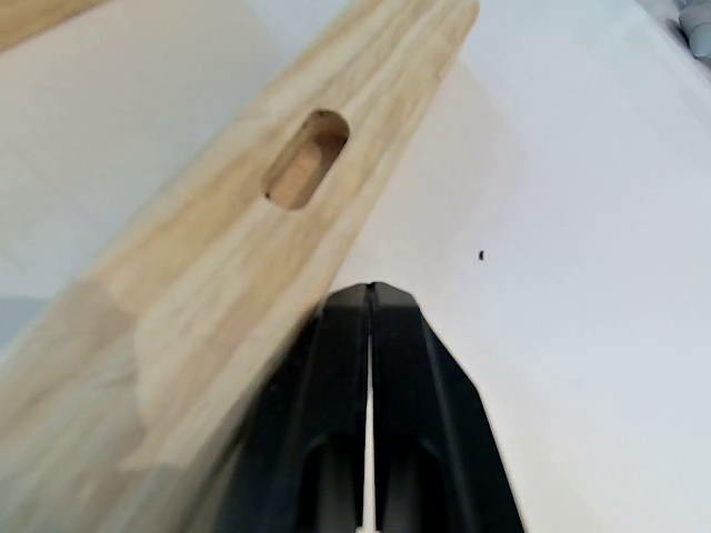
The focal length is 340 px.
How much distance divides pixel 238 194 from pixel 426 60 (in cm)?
8.2

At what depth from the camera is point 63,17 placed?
0.298ft

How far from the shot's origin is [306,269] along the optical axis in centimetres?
7.6

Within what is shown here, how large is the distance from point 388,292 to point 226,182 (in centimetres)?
4.5

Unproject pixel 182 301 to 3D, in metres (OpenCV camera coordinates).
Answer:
(-0.034, 0.004, 0.064)

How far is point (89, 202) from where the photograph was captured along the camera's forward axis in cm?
8.0

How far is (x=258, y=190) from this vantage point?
75mm

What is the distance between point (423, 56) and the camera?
11.1 cm

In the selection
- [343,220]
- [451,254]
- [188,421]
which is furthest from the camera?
[451,254]

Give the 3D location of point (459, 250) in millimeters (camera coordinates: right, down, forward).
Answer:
(33, -11, 114)

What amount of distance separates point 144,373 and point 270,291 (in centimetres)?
2.6

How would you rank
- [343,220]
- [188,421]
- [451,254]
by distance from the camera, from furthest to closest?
[451,254]
[343,220]
[188,421]

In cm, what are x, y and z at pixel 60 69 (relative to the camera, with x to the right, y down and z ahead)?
(-8.0, -5.6, 8.8)

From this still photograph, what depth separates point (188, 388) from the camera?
0.062m

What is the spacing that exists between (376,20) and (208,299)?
9.8cm

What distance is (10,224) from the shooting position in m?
0.072

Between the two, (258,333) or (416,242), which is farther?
(416,242)

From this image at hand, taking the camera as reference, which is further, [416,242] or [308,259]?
[416,242]

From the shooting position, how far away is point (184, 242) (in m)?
0.067

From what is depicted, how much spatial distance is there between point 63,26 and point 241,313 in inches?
3.99

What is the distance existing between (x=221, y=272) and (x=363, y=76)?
0.069 m

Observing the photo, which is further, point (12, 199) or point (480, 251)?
point (480, 251)

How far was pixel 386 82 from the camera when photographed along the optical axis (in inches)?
3.91
